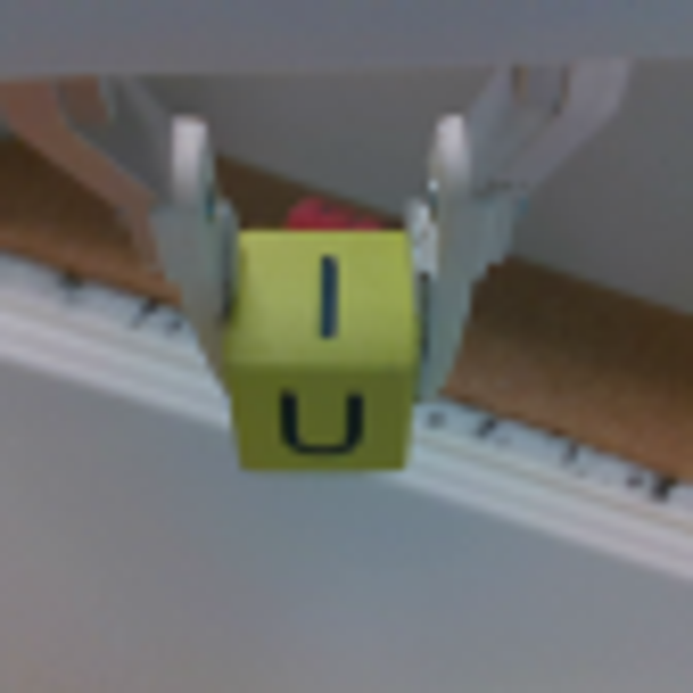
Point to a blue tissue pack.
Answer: I can't tell, because I don't see any blue tissue pack.
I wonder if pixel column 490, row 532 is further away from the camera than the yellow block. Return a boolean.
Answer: True
